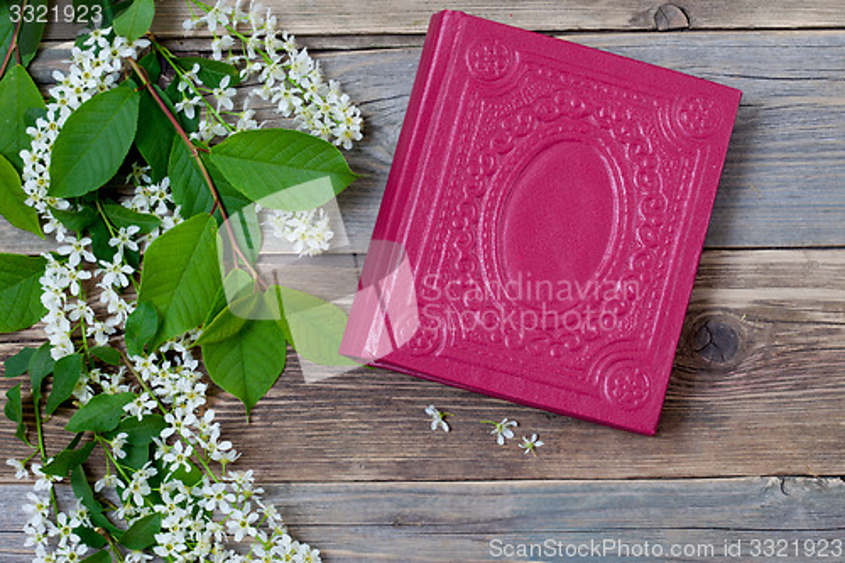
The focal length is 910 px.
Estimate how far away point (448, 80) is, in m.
0.445
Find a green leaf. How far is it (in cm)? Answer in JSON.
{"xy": [283, 168], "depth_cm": 44.4}
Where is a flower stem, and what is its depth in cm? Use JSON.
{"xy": [200, 166], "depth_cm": 45.1}
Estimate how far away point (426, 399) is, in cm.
49.0
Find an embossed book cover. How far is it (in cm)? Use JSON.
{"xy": [541, 222], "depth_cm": 45.2}
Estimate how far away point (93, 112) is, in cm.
44.4
